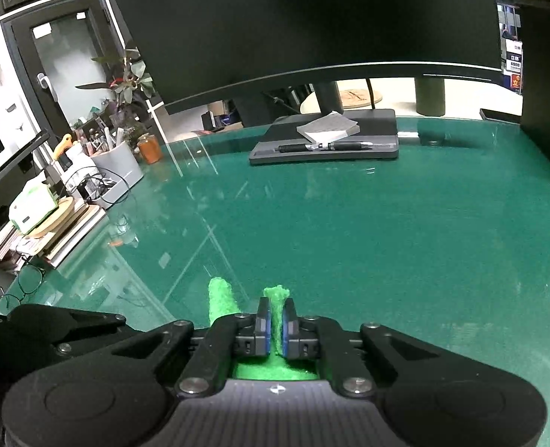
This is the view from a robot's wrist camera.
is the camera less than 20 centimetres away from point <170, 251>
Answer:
No.
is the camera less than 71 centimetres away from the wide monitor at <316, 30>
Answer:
Yes.
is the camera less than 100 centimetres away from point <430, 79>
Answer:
Yes.
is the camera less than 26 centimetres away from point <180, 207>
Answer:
No.
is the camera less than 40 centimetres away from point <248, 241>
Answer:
Yes.
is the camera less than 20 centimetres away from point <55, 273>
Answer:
No.
